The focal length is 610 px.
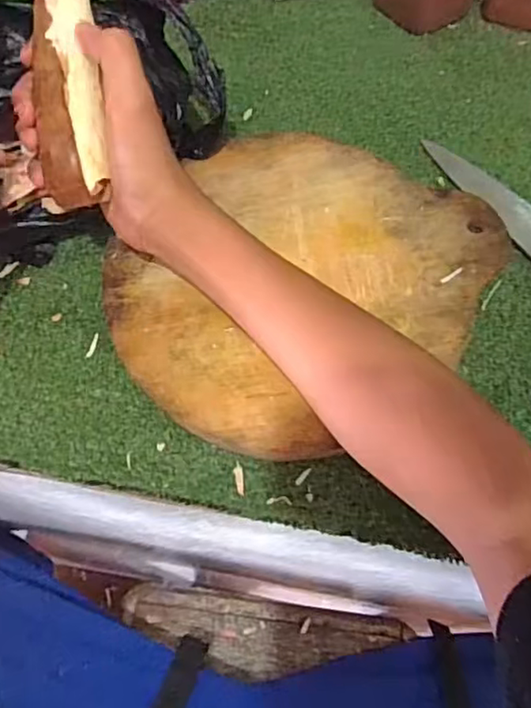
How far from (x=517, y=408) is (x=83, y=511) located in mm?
539

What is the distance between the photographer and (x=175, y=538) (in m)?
0.770

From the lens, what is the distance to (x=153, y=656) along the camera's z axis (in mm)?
557

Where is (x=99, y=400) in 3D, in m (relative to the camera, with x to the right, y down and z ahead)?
(-0.103, 0.024, 0.379)

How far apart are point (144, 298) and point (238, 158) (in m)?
0.133

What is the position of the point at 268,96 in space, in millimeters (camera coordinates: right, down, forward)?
(1, -225, 498)

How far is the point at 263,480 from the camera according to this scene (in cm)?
36.0

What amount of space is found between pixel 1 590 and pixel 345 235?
17.89 inches

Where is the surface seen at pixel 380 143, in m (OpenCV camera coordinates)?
(0.091, -0.174, 0.472)

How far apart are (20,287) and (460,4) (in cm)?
45.1

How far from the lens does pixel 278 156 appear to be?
1.436 ft

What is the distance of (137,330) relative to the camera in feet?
1.233

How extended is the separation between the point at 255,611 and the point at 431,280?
15.58 inches

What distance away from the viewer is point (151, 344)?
373 millimetres

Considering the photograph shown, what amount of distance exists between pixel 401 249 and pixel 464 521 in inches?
7.33

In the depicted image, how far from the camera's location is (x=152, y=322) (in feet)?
1.245

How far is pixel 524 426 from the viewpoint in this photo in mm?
379

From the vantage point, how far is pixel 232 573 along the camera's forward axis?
0.767 m
